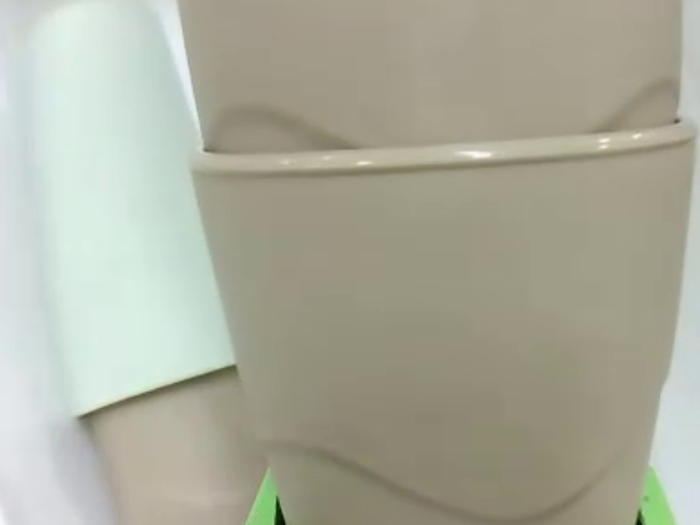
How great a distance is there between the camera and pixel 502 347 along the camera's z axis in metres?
0.069

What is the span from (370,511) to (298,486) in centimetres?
1.2

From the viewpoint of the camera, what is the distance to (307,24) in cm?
6.0

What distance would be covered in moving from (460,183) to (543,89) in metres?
0.012

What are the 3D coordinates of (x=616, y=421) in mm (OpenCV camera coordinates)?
(34, 20, 78)

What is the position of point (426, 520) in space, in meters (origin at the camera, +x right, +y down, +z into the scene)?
(0.010, 0.034, 0.082)

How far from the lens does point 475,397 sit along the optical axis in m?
0.072

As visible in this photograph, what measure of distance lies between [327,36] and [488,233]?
0.98 inches

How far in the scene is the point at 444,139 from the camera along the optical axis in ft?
0.201

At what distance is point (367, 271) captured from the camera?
0.068 m

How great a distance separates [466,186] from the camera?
6.2 centimetres

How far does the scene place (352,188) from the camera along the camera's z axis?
6.4cm

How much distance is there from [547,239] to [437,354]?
0.058 ft

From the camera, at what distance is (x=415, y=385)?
0.238 feet

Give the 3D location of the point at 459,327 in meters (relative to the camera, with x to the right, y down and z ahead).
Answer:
(0.012, 0.007, 0.069)

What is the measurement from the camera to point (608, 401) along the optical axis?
7.5 cm
